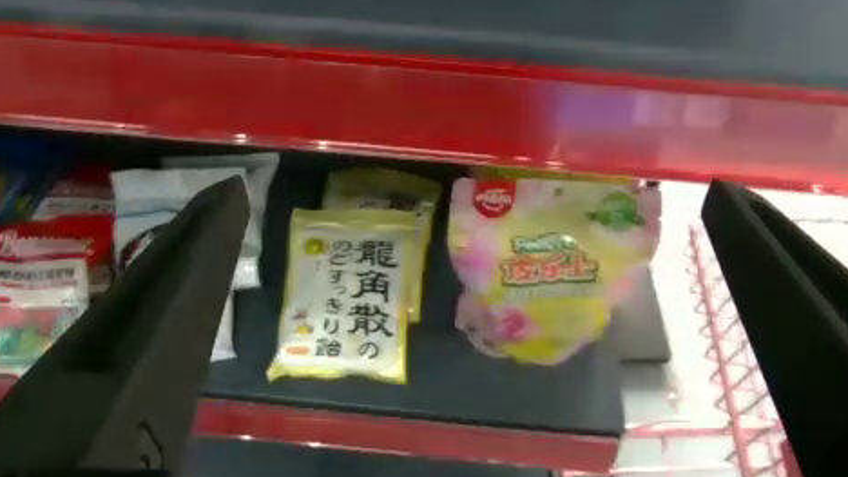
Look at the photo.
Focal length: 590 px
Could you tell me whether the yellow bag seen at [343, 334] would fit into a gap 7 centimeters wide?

nope

